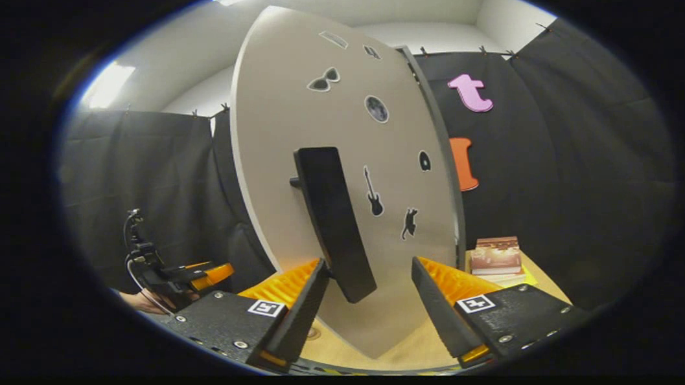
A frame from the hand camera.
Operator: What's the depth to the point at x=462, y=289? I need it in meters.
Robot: The point at x=462, y=289 sits about 0.080 meters away.
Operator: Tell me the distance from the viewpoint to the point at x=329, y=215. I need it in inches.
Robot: The point at x=329, y=215 sits about 5.4 inches away.
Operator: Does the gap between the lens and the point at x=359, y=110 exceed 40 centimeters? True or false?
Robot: false
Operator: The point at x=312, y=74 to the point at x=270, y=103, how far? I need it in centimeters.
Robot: Looks like 6.7 centimeters.
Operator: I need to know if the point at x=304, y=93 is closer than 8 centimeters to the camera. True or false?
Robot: false
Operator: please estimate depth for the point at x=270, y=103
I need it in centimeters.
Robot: It's about 13.7 centimeters away.
